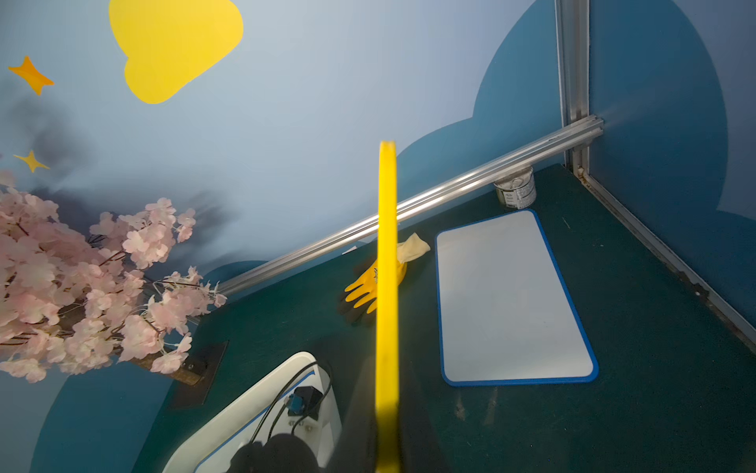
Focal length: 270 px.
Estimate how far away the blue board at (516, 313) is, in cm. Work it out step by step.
True size ≈ 31.1 cm
Edges: (511, 212), (520, 384)
Size in pixels = √((520 - 511)² + (384 - 212)²) = 172 px
Distance from the camera = focal length · true size / size in pixels = 270 · 31.1 / 172 = 48.8 cm
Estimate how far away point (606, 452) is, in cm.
30.5
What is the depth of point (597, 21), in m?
0.396
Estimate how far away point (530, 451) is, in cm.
33.5
